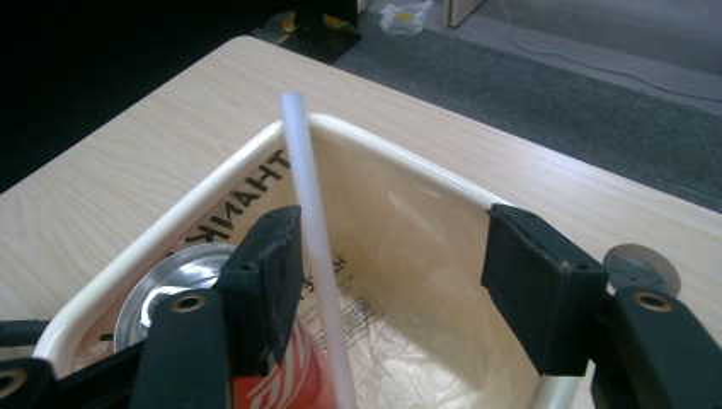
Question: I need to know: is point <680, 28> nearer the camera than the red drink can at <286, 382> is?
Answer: No.

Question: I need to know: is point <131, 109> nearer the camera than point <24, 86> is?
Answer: Yes.

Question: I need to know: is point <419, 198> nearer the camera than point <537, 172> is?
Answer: Yes.

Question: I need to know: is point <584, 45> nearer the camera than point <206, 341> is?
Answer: No.

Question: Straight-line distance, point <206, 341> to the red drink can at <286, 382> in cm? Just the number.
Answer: 10.5

